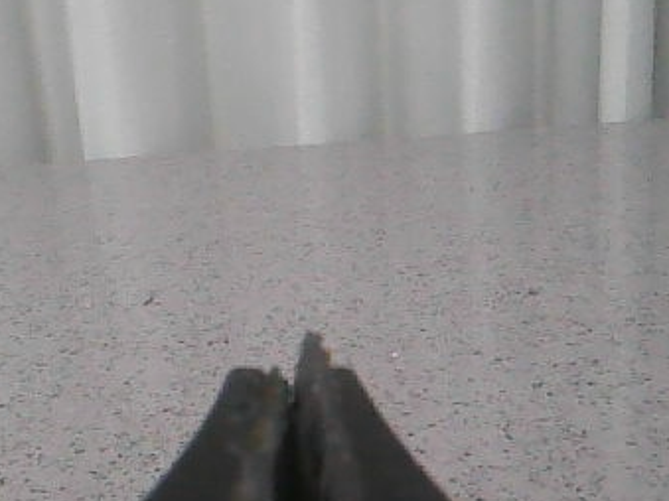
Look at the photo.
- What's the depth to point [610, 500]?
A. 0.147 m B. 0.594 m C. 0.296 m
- C
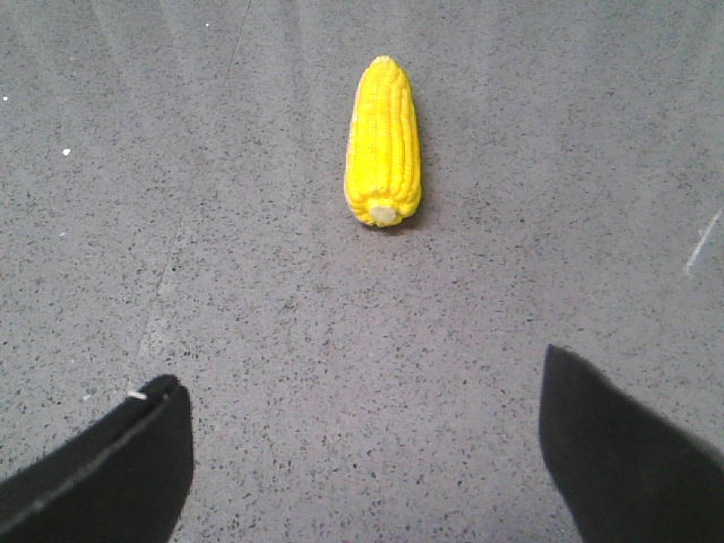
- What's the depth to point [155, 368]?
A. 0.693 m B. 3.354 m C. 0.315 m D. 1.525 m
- C
